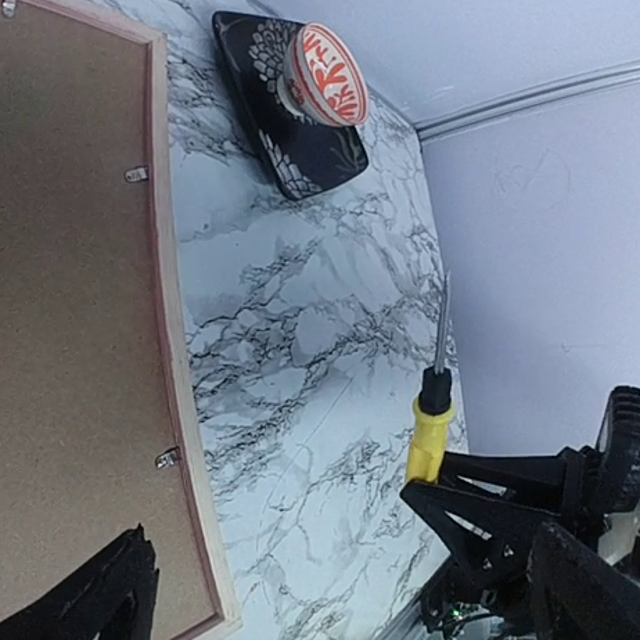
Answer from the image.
### Which of the two gets the smaller horizontal pixel coordinate, the yellow-handled screwdriver at (434, 407) or the small metal clip at (169, 459)?
a) the small metal clip
b) the yellow-handled screwdriver
a

### Measuring the small metal clip at (169, 459)'s sideways offset from the gripper along the camera's left-to-right axis, is it negative or positive?
a) positive
b) negative
b

